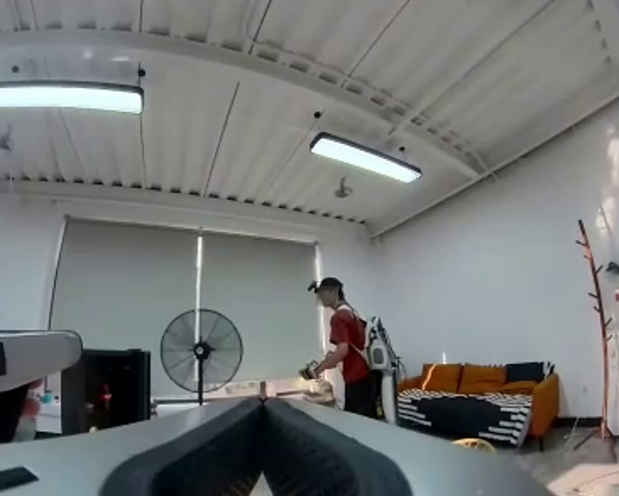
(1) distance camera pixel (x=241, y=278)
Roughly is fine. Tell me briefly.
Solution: The picture puts pixel (x=241, y=278) at a depth of 3.4 meters.
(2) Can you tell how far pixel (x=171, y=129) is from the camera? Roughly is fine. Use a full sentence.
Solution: As far as I can tell, pixel (x=171, y=129) is 2.0 meters from the camera.
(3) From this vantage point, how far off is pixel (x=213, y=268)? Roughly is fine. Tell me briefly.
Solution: The range from the camera to pixel (x=213, y=268) is 3.2 meters.
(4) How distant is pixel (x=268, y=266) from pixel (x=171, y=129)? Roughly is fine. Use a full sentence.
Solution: A straight line from pixel (x=171, y=129) to pixel (x=268, y=266) would be 2.2 meters long.
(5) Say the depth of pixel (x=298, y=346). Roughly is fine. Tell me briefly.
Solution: Measured from the camera, pixel (x=298, y=346) is 3.4 meters away.
